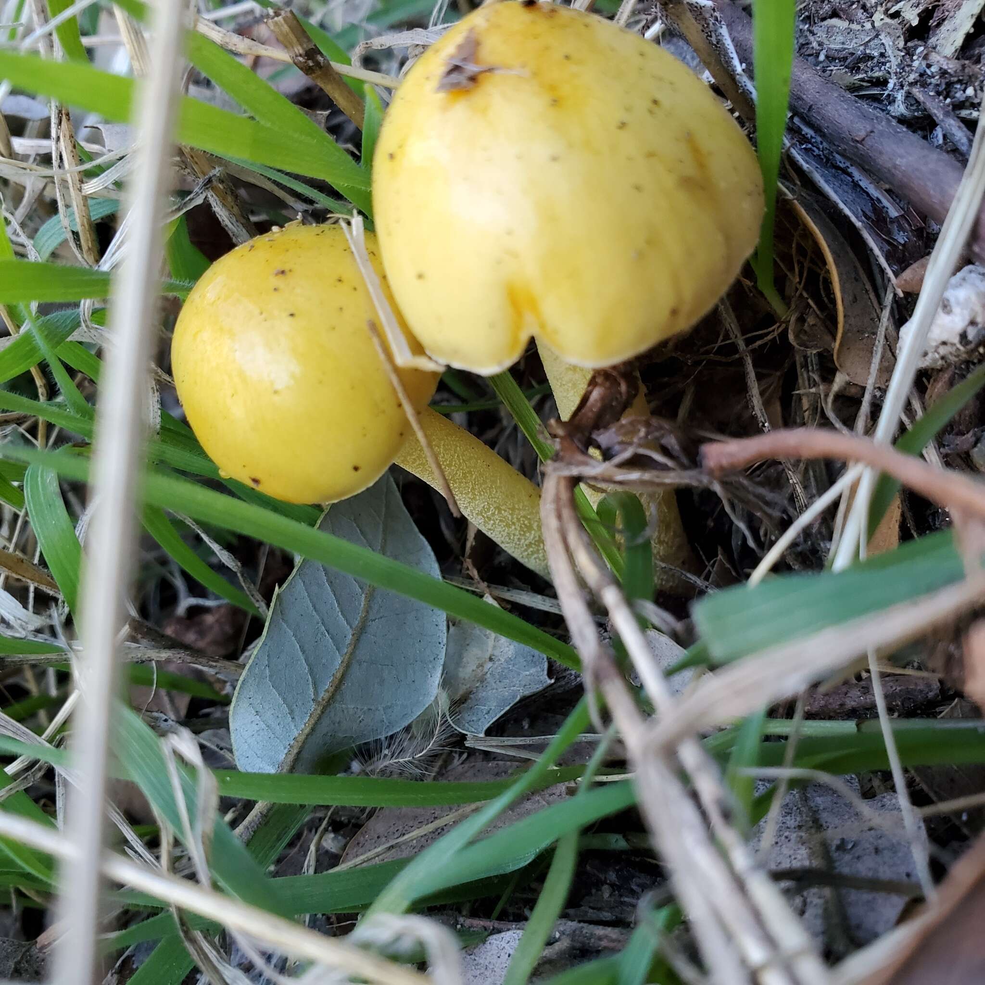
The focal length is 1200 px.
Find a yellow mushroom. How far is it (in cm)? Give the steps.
Position in the image: (322, 387)
Endpoints: (195, 286), (547, 567)
Size in the image = √((547 − 195)² + (567 − 286)²) = 450 px
Actual size ≈ 4.8 cm
Distance = focal length × actual size ÷ size in the image = 1200 × 4.8 ÷ 450 = 12.8 cm
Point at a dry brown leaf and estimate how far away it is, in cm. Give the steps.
Position in the image: (847, 296)
Endpoints: (810, 196), (877, 385)
Size in the image = √((877 − 810)² + (385 − 196)²) = 201 px
Actual size ≈ 2.3 cm
Distance = focal length × actual size ÷ size in the image = 1200 × 2.3 ÷ 201 = 13.7 cm
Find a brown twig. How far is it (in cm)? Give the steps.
Position in the image: (315, 64)
Endpoints: (274, 13), (361, 128)
Size in the image = √((361 − 274)² + (128 − 13)²) = 144 px
Actual size ≈ 1.7 cm
Distance = focal length × actual size ÷ size in the image = 1200 × 1.7 ÷ 144 = 14.2 cm
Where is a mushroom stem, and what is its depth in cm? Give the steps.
Position in the image: (651, 501)
Endpoints: (539, 340), (687, 566)
Size in the image = √((687 − 539)² + (566 − 340)²) = 270 px
Actual size ≈ 3.4 cm
Distance = focal length × actual size ÷ size in the image = 1200 × 3.4 ÷ 270 = 15.1 cm
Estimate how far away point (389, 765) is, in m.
0.15
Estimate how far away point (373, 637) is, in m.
0.15
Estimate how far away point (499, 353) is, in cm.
11.9
